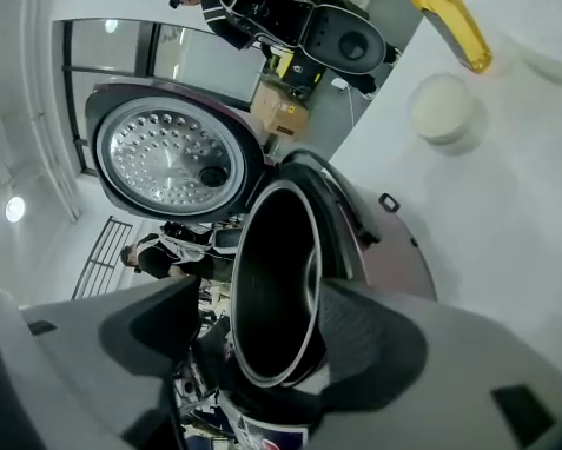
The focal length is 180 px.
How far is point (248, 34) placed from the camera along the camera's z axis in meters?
0.62

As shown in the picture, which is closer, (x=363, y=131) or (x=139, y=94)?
(x=139, y=94)

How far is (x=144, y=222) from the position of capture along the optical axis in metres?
3.93

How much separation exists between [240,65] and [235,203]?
2.92m

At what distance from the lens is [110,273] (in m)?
3.08

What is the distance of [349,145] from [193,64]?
9.856 feet

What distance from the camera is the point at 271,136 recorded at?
3.06 metres

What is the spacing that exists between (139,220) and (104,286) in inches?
74.99

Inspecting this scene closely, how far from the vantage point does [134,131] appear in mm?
164

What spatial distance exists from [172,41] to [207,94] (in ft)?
3.37

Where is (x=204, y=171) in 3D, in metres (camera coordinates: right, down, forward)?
(-0.119, -0.082, 0.251)

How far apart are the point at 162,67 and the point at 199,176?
3.19 metres

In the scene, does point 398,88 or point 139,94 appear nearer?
point 139,94

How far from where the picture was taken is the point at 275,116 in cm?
199.1

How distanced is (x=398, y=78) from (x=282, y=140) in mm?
2795

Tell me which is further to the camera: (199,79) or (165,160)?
(199,79)

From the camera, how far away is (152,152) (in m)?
0.20

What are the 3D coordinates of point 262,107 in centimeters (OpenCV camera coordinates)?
(-23.7, -166.8, 217.3)

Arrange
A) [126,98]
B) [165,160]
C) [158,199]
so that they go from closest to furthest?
1. [126,98]
2. [165,160]
3. [158,199]

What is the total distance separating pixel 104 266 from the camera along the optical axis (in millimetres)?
3050

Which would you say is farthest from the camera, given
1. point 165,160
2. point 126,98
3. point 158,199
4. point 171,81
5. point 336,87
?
point 171,81

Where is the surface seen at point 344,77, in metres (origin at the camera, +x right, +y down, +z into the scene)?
(0.472, -0.976, 0.933)

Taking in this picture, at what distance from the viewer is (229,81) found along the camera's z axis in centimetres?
214.5
